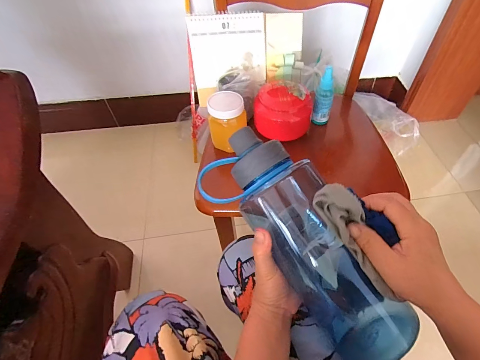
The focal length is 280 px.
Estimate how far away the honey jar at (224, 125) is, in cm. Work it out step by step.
Endpoints: (224, 90), (230, 152)
Real size ≈ 12.4 cm
Size in the image = sqrt((230 - 224)^2 + (152 - 90)^2) = 62 px
Distance from the camera = focal length * real size / size in the image = 280 * 12.4 / 62 = 56.0 cm
